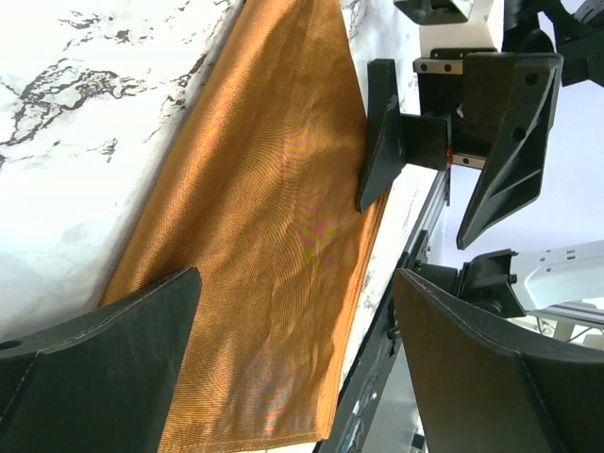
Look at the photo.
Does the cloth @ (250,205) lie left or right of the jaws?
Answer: Left.
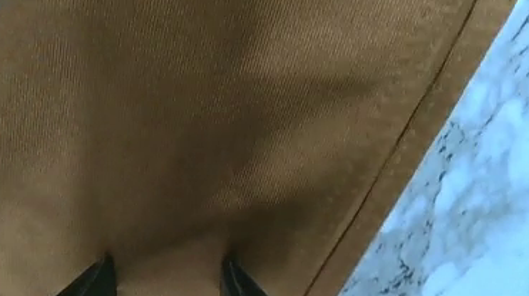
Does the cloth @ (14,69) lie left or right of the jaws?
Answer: Left.
